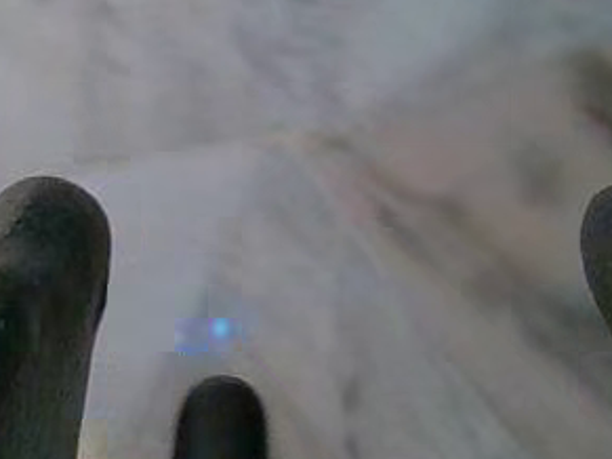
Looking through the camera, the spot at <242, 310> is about 0.647 meters away.
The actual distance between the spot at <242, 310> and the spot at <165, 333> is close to 0.062 meters.
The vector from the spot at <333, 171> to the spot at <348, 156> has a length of 0.016 meters.
